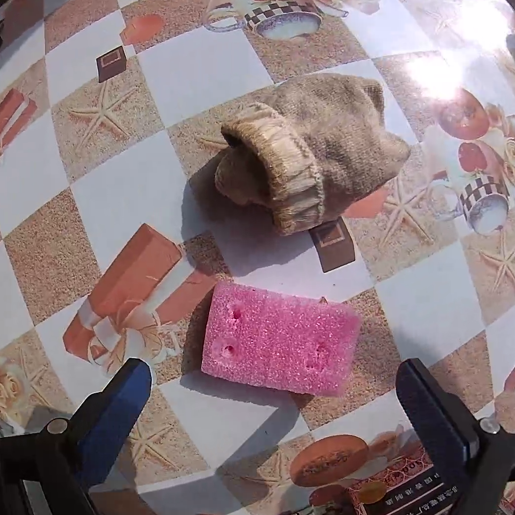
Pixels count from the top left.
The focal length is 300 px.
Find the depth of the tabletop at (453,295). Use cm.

16.0

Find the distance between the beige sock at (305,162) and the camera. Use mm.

107

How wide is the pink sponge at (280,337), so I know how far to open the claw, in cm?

4.4

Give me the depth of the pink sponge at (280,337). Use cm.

13.2

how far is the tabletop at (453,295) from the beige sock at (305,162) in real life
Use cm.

12.3

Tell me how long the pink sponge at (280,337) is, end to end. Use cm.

6.9

